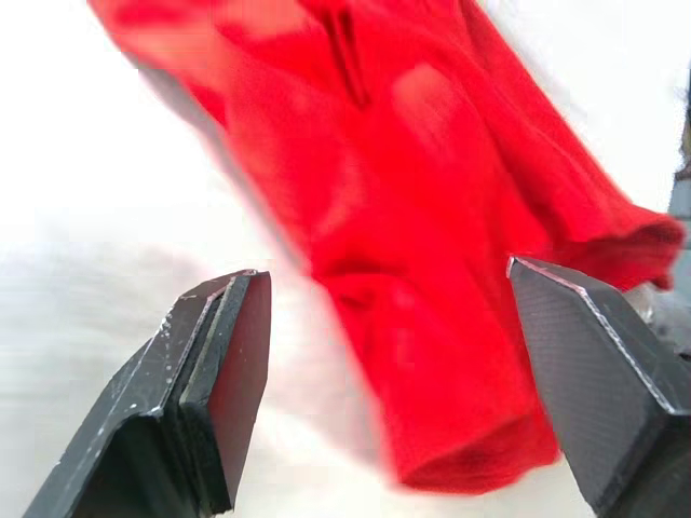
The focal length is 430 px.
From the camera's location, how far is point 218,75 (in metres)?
0.140

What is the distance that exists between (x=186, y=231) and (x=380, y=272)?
0.064 metres

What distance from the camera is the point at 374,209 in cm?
14.1

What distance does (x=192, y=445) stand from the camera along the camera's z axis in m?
0.061

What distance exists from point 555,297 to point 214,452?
66mm

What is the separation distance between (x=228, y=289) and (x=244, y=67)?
3.74 inches

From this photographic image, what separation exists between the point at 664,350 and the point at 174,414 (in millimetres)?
73

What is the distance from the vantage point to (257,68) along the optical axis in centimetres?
14.3

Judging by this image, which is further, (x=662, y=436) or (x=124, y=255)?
(x=124, y=255)

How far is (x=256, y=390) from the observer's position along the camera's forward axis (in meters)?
0.084

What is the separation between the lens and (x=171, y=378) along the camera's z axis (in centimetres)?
6.1

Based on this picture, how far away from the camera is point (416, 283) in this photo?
14.1 centimetres

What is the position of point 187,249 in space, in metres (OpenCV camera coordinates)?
(-0.050, -0.002, 0.133)

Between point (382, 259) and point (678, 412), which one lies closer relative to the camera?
point (678, 412)

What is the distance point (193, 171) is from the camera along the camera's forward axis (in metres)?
0.140

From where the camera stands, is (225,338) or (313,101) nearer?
(225,338)

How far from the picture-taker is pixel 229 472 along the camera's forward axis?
2.62 inches

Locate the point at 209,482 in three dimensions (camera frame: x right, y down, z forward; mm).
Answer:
(-21, 35, 64)

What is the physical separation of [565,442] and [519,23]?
293 millimetres

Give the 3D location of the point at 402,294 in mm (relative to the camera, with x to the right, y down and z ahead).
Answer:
(18, 12, 138)

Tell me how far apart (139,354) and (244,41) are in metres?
0.125
